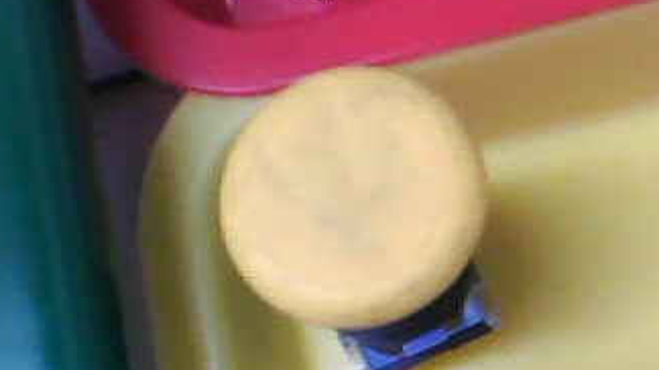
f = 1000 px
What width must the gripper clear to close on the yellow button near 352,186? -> 0.038 meters or so.
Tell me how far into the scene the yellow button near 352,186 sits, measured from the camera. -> I'd say 0.142 meters.
